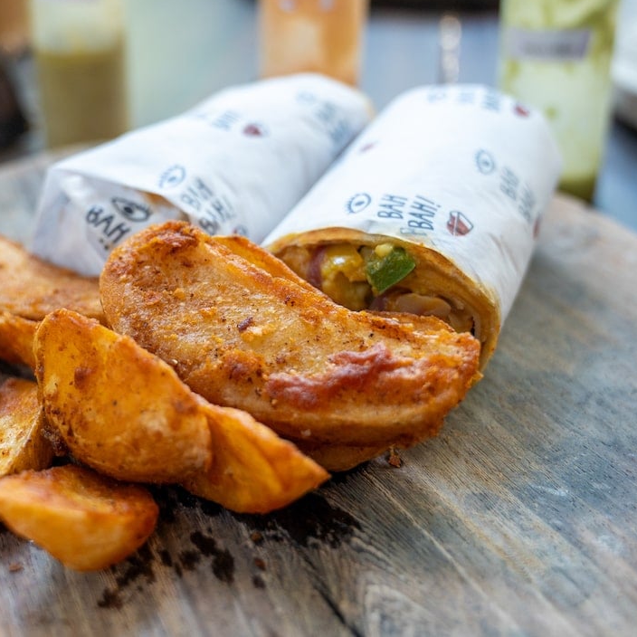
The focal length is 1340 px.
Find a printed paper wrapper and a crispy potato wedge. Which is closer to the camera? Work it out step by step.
Printed paper wrapper: pixel (200, 168), depth ≈ 38.6 cm
Crispy potato wedge: pixel (282, 342), depth ≈ 31.3 cm
Depths: 31.3 < 38.6
Closer: crispy potato wedge
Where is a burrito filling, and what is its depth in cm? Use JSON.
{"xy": [374, 280], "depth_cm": 34.7}
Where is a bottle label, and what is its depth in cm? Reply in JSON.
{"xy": [547, 44], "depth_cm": 44.3}
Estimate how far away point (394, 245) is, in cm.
34.6
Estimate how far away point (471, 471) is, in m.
0.324
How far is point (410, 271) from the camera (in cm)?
34.6
